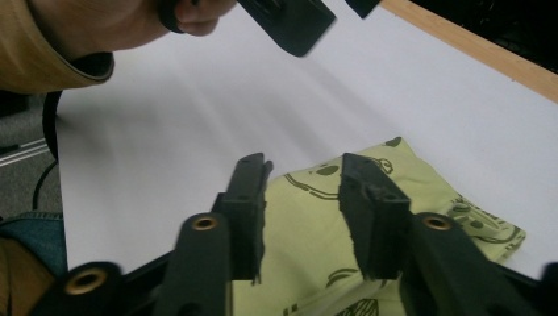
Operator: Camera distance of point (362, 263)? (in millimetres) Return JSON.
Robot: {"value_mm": 82}
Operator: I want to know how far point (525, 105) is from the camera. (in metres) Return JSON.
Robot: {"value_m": 0.321}
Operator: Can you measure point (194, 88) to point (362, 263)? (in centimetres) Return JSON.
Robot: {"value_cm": 30.7}
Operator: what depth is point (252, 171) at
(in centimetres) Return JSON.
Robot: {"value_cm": 9.3}
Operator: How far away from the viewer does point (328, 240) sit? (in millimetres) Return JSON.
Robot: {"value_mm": 206}
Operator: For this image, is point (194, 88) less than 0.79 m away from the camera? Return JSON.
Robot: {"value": true}
